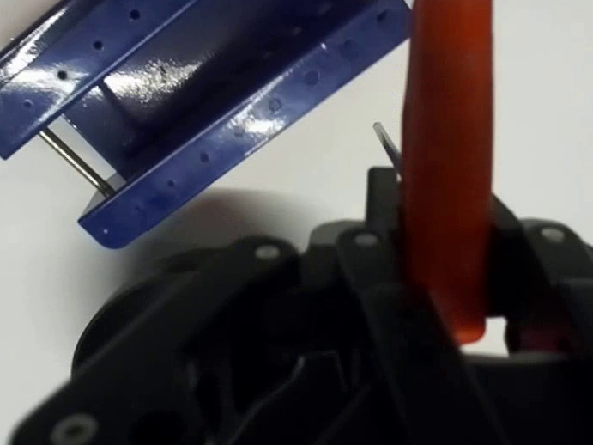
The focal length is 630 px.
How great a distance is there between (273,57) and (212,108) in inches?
1.69

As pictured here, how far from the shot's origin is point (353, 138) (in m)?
0.392

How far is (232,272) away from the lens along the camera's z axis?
11.7 centimetres

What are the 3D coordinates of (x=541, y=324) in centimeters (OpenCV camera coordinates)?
(4.5, 1.8, 11.3)

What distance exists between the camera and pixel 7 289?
43.2 centimetres

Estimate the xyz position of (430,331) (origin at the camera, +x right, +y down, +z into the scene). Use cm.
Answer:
(2.0, 1.6, 9.5)

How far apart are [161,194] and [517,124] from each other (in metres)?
0.227

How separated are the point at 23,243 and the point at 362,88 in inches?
9.40

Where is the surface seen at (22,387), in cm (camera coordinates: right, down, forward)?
(-19.8, 12.0, 47.3)

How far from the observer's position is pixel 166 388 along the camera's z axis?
0.090 meters

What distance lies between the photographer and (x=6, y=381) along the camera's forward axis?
0.470 meters

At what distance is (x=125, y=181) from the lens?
1.172 ft

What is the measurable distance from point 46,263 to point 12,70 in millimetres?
147

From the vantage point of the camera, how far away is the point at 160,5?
305mm

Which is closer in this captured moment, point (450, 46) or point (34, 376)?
point (450, 46)

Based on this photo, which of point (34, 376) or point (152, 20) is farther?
point (34, 376)

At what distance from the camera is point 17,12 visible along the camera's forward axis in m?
0.348

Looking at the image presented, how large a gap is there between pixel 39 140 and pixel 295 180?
15.8cm

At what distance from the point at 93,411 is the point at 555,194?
39.6cm

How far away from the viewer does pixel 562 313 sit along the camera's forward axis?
101 mm

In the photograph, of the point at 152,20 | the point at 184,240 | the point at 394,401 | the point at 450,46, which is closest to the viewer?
the point at 394,401

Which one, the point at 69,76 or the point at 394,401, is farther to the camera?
the point at 69,76

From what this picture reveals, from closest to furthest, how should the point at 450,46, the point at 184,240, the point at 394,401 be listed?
the point at 394,401, the point at 450,46, the point at 184,240
